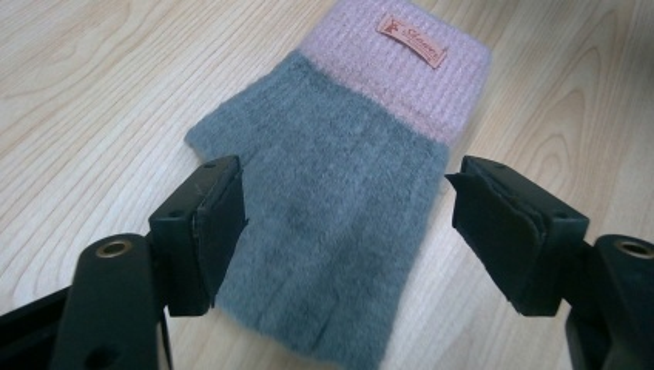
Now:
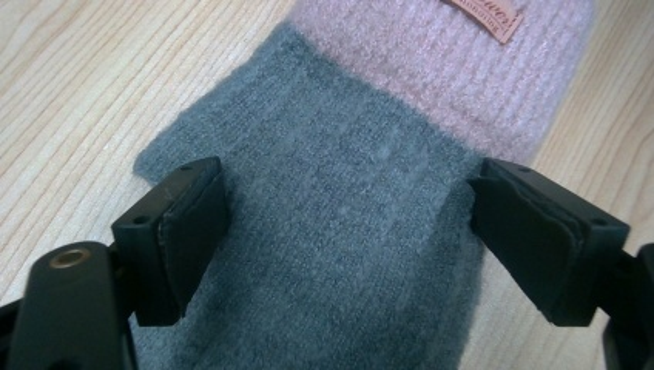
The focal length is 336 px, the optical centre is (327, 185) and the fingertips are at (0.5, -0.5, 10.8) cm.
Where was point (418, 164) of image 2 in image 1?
[381, 141]
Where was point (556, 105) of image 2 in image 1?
[470, 108]
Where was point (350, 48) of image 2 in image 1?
[338, 66]
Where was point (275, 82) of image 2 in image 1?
[287, 87]
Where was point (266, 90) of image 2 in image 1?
[281, 91]
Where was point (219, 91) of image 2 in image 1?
[249, 90]
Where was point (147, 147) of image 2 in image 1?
[196, 124]
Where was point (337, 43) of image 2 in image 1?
[329, 64]
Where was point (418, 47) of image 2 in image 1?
[381, 67]
